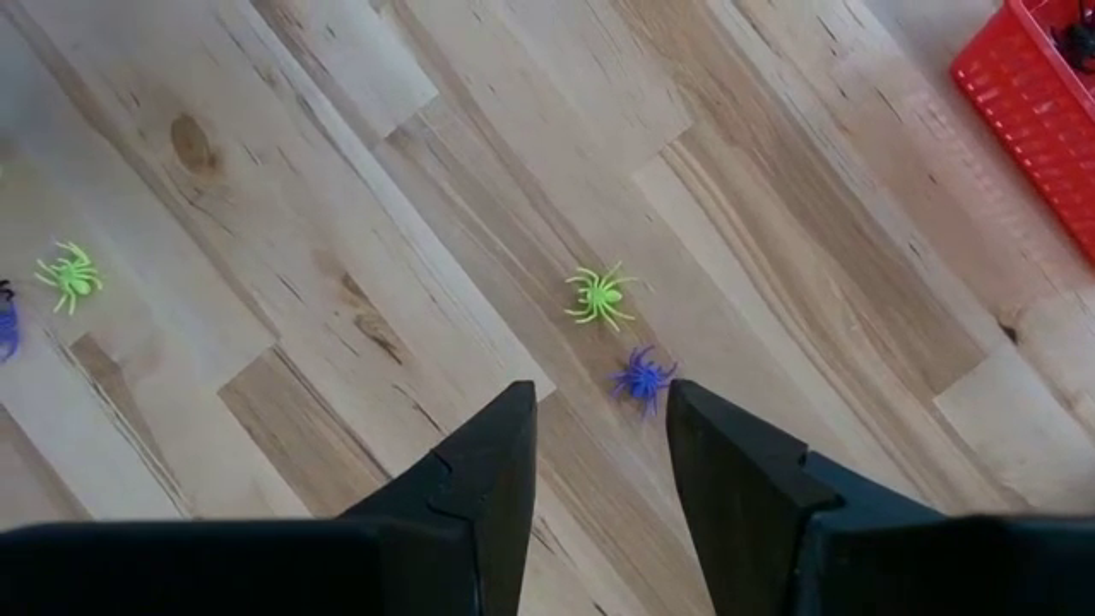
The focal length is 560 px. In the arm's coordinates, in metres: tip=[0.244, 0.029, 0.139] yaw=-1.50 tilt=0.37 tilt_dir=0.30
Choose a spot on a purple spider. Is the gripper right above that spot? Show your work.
Purple spider: at (644, 377)
Spot straight below the gripper: (608, 349)
Offset right in the picture ≈ 0.017 m
Offset up in the picture ≈ -0.013 m
Picture right, in the arm's axes = (cos(yaw), sin(yaw)) = (cos(-1.50), sin(-1.50)) = (0.071, -0.997)
Picture up, in the arm's axes = (-sin(yaw), cos(yaw)) = (0.997, 0.071)
Move = offset right × picture right + offset up × picture up = 0.017 × (0.071, -0.997) + (-0.013) × (0.997, 0.071) = (-0.012, -0.018) m
Goal = tip + move = (0.244, 0.029) + (-0.012, -0.018) = (0.232, 0.011) m
Distance to move = √((-0.012)² + (-0.018)²) = 0.022 m
Lined up (within 0.02 m)? 0.022 ≥ 0.02, so no
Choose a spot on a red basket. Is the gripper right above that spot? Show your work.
Red basket: at (1029, 93)
Spot straight below the gripper: (608, 349)
Offset right in the picture ≈ 0.167 m
Offset up in the picture ≈ 0.104 m
Picture right, in the arm's axes = (cos(yaw), sin(yaw)) = (cos(-1.50), sin(-1.50)) = (0.071, -0.997)
Picture up, in the arm's axes = (-sin(yaw), cos(yaw)) = (0.997, 0.071)
Move = offset right × picture right + offset up × picture up = 0.167 × (0.071, -0.997) + 0.104 × (0.997, 0.071) = (0.116, -0.159) m
Goal = tip + move = (0.244, 0.029) + (0.116, -0.159) = (0.360, -0.130) m
Distance to move = √(0.116² + (-0.159)²) = 0.197 m
Lined up (within 0.02 m)? 0.197 ≥ 0.02, so no
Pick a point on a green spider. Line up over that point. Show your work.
Green spider: at (71, 274)
Spot straight below the gripper: (608, 349)
Offset right in the picture ≈ -0.263 m
Offset up in the picture ≈ 0.035 m
Picture right, in the arm's axes = (cos(yaw), sin(yaw)) = (cos(-1.50), sin(-1.50)) = (0.071, -0.997)
Picture up, in the arm's axes = (-sin(yaw), cos(yaw)) = (0.997, 0.071)
Move = offset right × picture right + offset up × picture up = -0.263 × (0.071, -0.997) + 0.035 × (0.997, 0.071) = (0.016, 0.265) m
Goal = tip + move = (0.244, 0.029) + (0.016, 0.265) = (0.260, 0.294) m
Distance to move = √(0.016² + 0.265²) = 0.265 m
Already lined up (within 0.02 m)? 0.265 ≥ 0.02, so no
